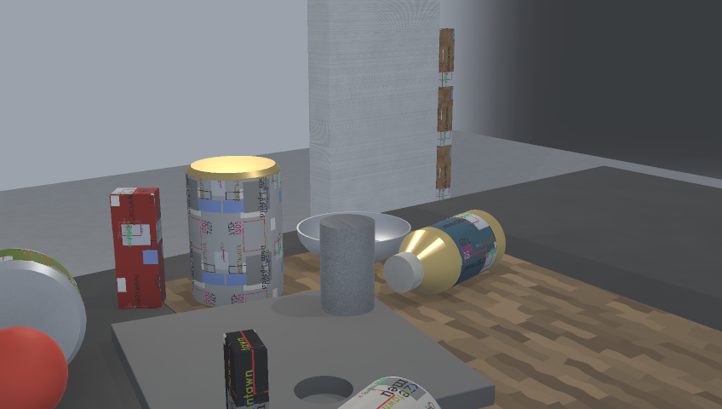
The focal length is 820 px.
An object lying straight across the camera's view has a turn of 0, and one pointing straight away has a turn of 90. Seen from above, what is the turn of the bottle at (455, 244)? About 51 deg
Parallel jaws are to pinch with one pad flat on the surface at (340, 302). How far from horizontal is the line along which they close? About 0 deg
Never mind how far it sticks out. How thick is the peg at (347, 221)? About 4.0 cm
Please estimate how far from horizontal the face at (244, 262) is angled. About 90 deg
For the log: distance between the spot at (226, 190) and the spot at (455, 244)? About 18.8 cm
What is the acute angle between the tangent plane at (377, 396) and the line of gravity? About 87 deg
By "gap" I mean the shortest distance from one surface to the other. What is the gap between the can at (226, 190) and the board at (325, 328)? About 1.1 cm
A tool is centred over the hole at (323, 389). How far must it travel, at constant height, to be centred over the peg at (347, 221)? About 13.3 cm
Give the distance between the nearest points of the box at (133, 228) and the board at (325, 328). About 4.8 cm
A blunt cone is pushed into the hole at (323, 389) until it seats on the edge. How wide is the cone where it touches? About 3.5 cm
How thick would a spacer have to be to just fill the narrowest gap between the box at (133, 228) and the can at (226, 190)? About 2.1 cm
